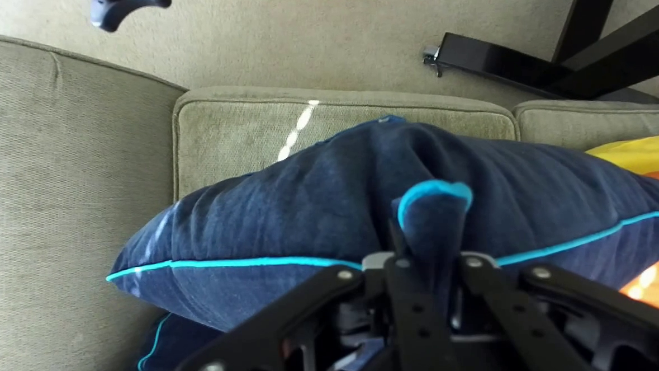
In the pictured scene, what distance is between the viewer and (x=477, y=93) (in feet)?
3.56

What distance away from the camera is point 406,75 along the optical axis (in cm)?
110.2

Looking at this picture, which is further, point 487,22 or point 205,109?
point 487,22

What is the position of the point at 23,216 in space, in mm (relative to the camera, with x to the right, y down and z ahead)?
(-359, 37, 494)

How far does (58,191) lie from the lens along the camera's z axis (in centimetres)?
51.8

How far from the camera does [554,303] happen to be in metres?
0.11

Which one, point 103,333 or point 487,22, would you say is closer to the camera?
point 103,333

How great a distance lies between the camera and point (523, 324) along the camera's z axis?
0.09m

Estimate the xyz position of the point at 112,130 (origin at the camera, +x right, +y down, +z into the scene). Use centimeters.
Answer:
(-29.8, -7.5, 57.5)

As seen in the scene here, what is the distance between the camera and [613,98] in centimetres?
95.9

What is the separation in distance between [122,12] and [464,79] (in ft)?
3.39

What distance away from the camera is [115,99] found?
586 mm

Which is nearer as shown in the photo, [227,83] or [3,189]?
[3,189]

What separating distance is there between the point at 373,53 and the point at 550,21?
467mm

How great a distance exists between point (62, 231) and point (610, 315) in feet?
1.91

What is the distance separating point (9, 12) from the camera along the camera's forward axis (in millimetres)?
1176

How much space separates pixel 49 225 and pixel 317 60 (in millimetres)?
785
